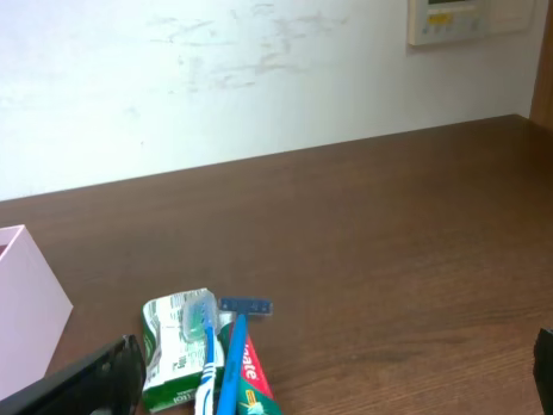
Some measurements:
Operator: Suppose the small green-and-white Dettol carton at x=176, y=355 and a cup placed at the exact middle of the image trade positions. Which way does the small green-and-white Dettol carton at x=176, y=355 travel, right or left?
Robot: right
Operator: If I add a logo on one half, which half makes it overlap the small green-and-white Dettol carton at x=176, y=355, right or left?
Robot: left
